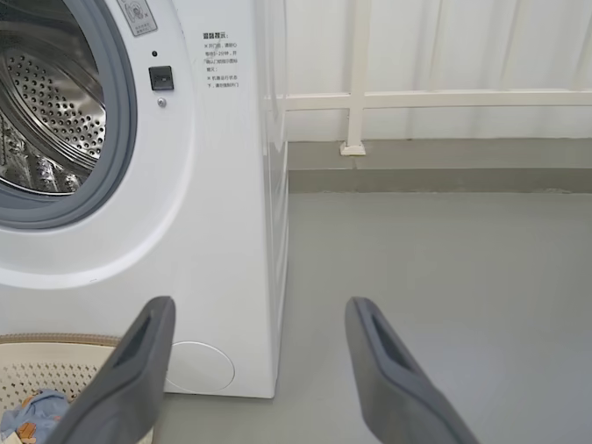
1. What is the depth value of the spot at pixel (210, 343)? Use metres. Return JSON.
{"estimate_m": 0.539}
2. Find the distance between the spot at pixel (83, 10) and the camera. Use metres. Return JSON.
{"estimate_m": 0.354}
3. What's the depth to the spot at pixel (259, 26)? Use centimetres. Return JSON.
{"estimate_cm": 36.6}
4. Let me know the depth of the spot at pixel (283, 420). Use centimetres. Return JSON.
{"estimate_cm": 58.9}
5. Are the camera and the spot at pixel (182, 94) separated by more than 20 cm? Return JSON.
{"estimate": true}
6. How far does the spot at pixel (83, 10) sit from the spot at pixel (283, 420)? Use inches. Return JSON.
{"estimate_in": 21.0}
